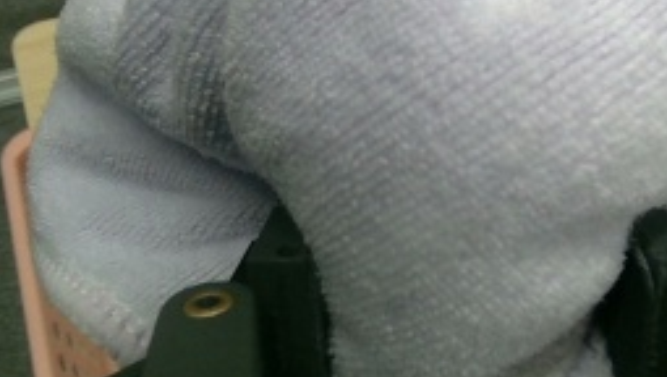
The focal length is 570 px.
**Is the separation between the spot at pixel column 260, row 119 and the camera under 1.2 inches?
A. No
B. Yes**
A

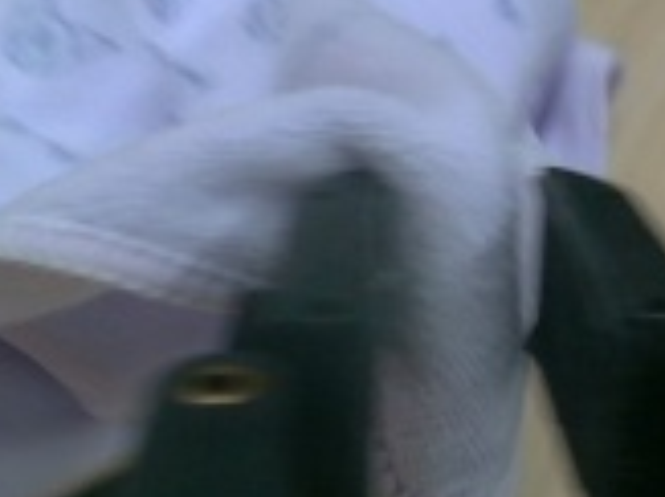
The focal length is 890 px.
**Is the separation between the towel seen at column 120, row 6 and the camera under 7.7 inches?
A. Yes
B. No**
B

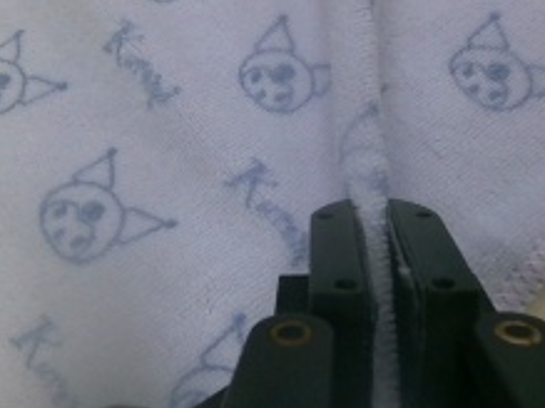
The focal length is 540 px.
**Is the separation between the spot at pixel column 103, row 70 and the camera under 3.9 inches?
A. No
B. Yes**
A

